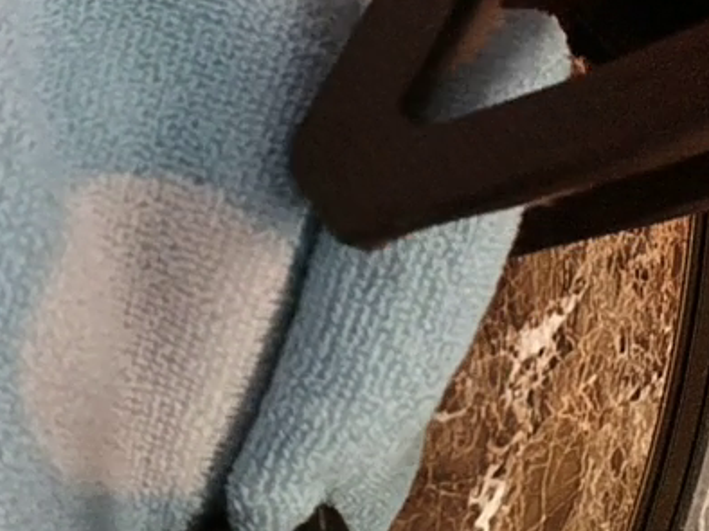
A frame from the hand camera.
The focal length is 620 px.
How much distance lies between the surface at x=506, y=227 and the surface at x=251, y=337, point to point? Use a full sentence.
The straight-line distance between the surface at x=506, y=227 and the surface at x=251, y=337 is 4.0 cm.
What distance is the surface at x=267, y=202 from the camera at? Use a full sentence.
The surface at x=267, y=202 is at a depth of 8.3 cm.
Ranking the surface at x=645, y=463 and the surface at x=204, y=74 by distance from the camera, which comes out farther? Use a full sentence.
Of the surface at x=645, y=463 and the surface at x=204, y=74, the one farther from the camera is the surface at x=645, y=463.
